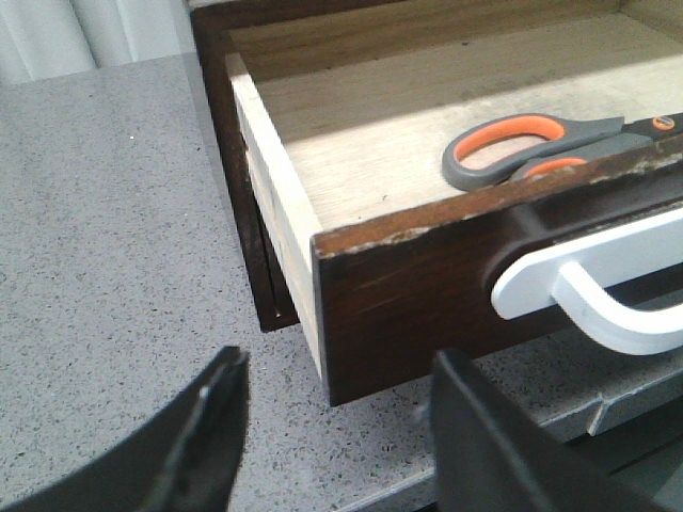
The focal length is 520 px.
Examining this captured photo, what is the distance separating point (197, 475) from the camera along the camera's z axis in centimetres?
7.4

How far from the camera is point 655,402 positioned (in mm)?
327

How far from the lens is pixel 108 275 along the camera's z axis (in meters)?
0.401

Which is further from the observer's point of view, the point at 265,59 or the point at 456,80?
the point at 456,80

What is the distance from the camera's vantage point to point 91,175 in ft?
1.645

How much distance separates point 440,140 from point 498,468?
0.245 meters

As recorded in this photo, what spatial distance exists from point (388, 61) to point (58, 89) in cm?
47.5

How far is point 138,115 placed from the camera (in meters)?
0.584

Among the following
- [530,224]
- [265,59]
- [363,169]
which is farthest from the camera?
[265,59]

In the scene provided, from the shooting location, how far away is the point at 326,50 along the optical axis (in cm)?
32.5

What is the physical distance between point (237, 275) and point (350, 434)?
0.496 ft

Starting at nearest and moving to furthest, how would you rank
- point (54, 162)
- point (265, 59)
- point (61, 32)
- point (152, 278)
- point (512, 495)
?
point (512, 495)
point (265, 59)
point (152, 278)
point (54, 162)
point (61, 32)

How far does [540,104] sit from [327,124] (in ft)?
0.437

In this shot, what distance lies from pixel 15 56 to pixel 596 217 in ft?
2.289

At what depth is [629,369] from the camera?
320 millimetres

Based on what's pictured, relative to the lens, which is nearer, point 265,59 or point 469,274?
point 469,274

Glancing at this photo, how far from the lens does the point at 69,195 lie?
47.8 cm

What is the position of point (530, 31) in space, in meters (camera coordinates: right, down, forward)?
(0.136, -0.146, 0.381)

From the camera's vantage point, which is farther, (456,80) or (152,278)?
(152,278)

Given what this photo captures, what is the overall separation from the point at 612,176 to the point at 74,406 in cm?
31.3

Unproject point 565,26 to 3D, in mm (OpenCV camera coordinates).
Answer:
(163, -153, 389)

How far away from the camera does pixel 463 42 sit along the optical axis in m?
0.361

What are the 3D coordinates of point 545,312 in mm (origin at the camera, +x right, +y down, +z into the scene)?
(74, 28, 192)
